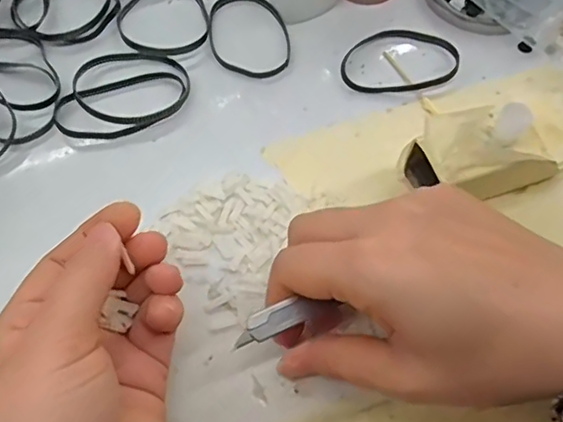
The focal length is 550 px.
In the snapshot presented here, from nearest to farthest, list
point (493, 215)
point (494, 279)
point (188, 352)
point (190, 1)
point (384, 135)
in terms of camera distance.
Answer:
point (494, 279) → point (493, 215) → point (188, 352) → point (384, 135) → point (190, 1)

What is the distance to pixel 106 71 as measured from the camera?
313mm

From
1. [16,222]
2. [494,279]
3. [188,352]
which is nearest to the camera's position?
[494,279]

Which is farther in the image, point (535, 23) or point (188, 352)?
point (535, 23)

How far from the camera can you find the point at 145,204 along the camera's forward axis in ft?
0.905

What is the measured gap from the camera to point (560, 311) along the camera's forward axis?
0.590 ft

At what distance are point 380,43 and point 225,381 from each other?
222 millimetres

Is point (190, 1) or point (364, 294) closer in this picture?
point (364, 294)

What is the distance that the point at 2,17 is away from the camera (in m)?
0.341

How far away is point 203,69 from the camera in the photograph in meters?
0.324

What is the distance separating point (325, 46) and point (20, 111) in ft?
0.594

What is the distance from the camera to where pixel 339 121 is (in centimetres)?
31.4

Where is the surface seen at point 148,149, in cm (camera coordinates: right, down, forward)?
(-7.2, -3.3, 29.4)

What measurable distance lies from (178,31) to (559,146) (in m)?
0.218

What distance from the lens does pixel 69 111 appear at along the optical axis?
0.296m

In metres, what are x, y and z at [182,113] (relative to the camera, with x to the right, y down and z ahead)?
(-0.056, -0.054, 0.308)

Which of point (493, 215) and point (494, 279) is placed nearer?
point (494, 279)

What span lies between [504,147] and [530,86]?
1.74 inches

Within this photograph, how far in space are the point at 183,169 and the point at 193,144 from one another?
1.7 cm

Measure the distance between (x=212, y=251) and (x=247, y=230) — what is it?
0.066ft

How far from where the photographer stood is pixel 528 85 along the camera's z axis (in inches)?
11.27

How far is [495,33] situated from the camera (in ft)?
1.126

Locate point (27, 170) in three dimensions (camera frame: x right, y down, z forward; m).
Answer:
(-0.133, -0.021, 0.281)
